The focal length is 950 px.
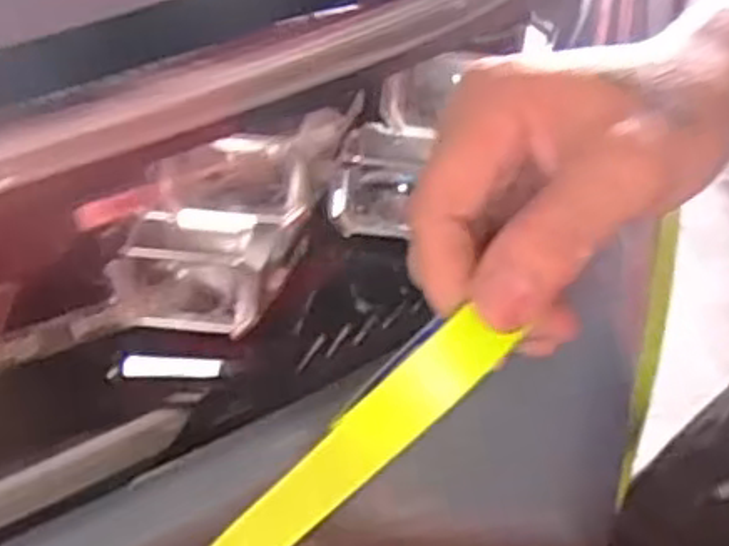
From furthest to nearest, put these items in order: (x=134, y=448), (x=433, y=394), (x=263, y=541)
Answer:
1. (x=134, y=448)
2. (x=263, y=541)
3. (x=433, y=394)

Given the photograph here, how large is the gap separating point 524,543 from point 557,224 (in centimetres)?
24.5

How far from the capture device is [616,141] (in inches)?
10.84

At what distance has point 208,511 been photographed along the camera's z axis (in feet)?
1.392

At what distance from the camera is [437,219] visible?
0.285 metres

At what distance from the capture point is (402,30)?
36.8cm

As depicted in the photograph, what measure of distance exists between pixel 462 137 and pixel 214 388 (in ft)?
0.556

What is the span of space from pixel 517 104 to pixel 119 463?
8.77 inches

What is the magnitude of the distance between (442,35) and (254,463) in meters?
0.203

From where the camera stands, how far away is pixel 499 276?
276 millimetres

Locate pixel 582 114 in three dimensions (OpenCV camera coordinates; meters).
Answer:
(0.065, -0.048, 0.284)

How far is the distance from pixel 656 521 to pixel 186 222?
0.628 metres

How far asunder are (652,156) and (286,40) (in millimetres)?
139

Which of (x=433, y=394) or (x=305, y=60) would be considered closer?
(x=433, y=394)

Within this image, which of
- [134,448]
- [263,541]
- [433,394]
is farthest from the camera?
[134,448]

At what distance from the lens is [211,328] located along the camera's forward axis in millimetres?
408

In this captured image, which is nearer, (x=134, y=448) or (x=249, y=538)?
(x=249, y=538)

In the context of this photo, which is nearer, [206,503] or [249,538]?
[249,538]

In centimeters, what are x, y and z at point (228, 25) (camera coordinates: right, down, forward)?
(-4.8, -8.8, 33.2)

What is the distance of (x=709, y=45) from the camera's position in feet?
1.022

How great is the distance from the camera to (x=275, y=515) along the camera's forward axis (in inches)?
12.33

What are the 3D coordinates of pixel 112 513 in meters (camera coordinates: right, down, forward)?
(-0.107, 0.102, 0.408)

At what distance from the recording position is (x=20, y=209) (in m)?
0.319
